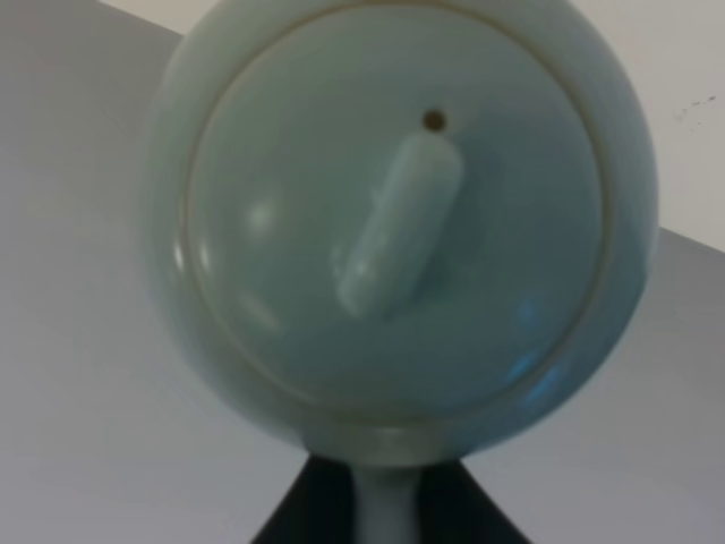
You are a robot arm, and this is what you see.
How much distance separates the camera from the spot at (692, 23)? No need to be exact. The spot at (692, 23) sits about 9 in away.
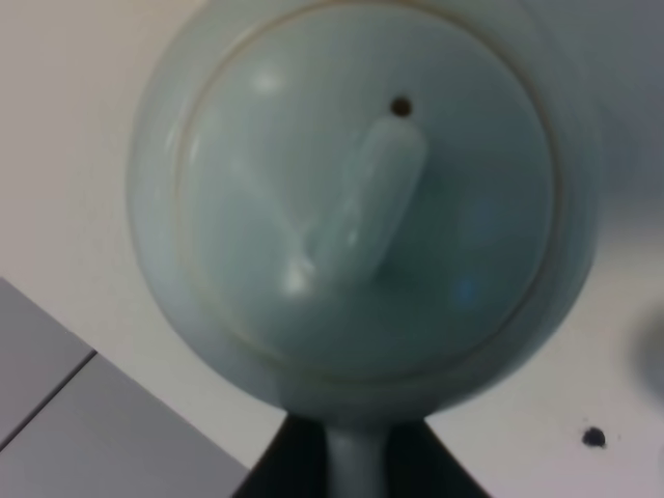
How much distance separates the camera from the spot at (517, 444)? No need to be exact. The spot at (517, 444) sits about 10 in away.
